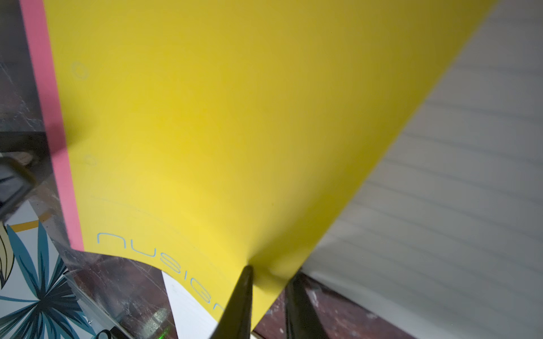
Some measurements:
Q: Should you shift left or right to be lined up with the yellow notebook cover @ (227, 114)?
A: left
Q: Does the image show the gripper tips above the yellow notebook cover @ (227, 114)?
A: no
